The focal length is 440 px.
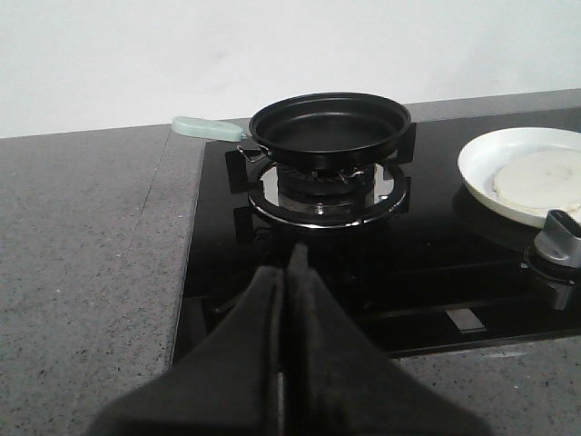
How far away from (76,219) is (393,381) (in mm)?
496

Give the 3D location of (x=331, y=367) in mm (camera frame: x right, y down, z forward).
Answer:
(6, 27, 71)

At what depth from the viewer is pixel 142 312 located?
361 mm

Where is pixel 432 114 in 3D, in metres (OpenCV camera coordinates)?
(0.226, -0.132, 0.714)

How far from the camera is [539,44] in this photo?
741 millimetres

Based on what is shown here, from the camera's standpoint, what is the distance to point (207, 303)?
0.361 m

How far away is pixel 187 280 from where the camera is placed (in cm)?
38.9

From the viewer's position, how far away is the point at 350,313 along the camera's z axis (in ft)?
1.119

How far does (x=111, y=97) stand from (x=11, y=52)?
14.7 cm

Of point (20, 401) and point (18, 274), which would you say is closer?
point (20, 401)

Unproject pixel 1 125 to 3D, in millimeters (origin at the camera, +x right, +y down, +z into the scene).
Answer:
(-461, -114, 713)

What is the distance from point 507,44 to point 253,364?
80.4 cm

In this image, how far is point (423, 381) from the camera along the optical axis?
0.291 meters

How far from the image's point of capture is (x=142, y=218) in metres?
0.490

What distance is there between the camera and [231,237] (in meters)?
0.441

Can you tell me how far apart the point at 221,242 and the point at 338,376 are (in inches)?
14.81

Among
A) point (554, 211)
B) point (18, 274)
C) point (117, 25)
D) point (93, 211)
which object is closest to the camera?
point (554, 211)

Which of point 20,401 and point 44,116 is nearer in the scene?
point 20,401

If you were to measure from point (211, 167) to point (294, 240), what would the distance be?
0.680 feet

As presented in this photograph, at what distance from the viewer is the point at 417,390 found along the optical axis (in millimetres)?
65

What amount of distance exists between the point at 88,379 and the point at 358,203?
27.6 cm

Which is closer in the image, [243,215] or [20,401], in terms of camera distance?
[20,401]

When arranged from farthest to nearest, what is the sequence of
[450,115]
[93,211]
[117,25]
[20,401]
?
[450,115] > [117,25] > [93,211] > [20,401]
